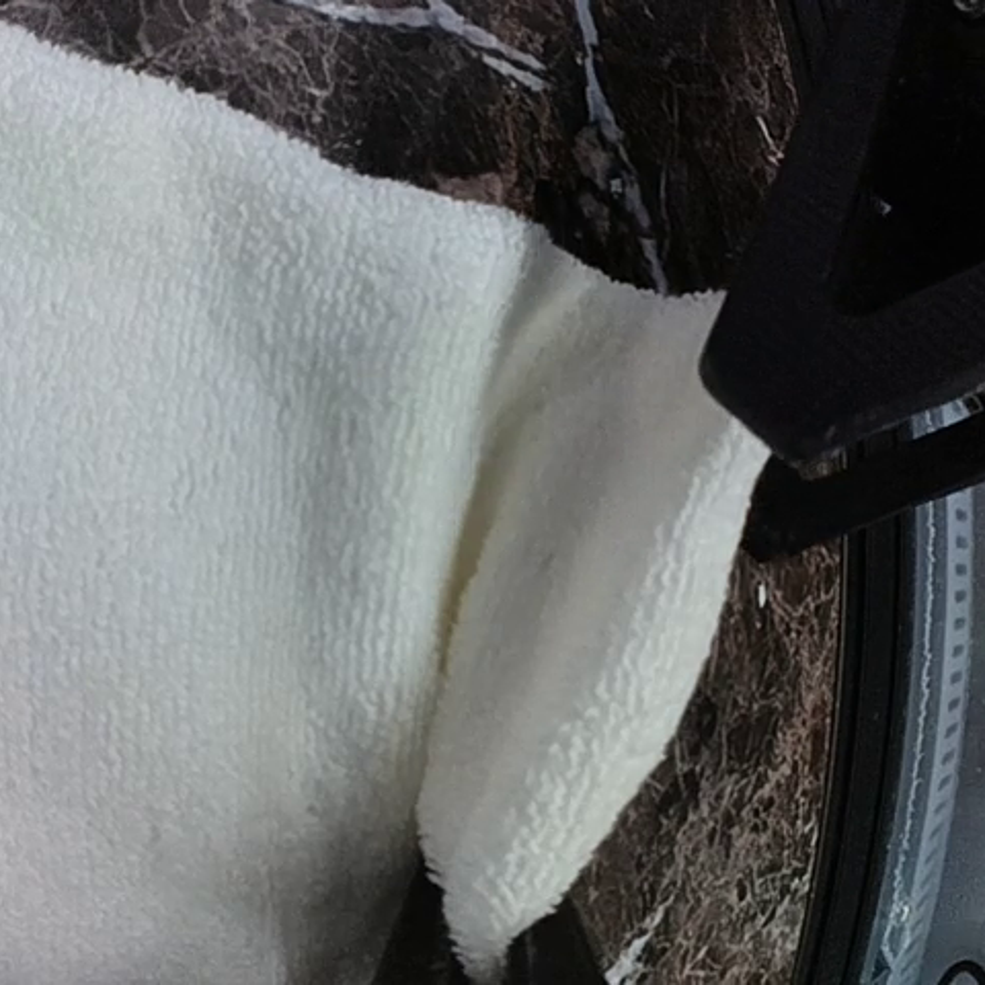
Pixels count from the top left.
Is the gripper's aim off the cream-white towel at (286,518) by no more than 0.03 m? nope
How much more must the gripper move forward for its fingers to be level with the cream-white towel? 0.012 m
